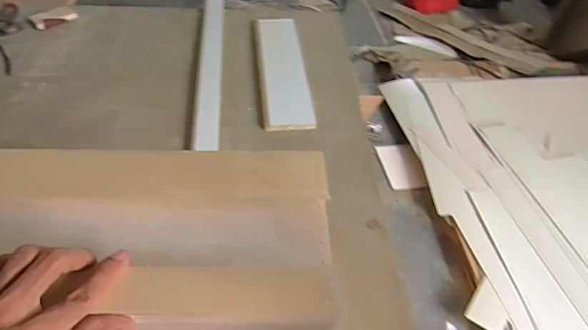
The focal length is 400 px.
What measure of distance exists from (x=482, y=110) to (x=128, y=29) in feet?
6.168

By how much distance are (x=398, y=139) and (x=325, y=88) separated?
3.726ft

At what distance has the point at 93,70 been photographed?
1018mm

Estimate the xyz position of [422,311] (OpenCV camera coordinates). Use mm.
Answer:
(474, 543, 1494)

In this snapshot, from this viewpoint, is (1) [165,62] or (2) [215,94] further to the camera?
(1) [165,62]

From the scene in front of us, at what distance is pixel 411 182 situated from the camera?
1.876 meters

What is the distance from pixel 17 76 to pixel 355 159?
852mm

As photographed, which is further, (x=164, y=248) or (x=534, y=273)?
(x=534, y=273)

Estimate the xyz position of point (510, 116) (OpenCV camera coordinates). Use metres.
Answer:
(1.169, -0.262, 2.223)

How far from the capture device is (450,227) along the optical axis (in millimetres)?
1694

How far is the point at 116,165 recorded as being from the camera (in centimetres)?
38.3

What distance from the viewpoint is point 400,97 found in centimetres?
216.1

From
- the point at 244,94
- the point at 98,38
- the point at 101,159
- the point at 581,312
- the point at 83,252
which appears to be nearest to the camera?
the point at 83,252

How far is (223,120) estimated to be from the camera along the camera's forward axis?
0.938 meters

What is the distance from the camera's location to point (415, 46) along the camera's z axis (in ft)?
8.837

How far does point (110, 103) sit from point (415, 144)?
57.26 inches

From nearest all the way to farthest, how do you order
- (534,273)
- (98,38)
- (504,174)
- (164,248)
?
(164,248)
(98,38)
(534,273)
(504,174)

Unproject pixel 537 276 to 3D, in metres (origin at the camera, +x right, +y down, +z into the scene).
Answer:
(0.939, 0.431, 1.583)

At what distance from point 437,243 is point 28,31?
1.623 meters

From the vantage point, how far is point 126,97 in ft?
3.141

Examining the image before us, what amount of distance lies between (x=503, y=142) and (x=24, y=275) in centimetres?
217.5

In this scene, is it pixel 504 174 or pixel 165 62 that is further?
pixel 504 174

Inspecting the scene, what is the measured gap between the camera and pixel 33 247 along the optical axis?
268 mm
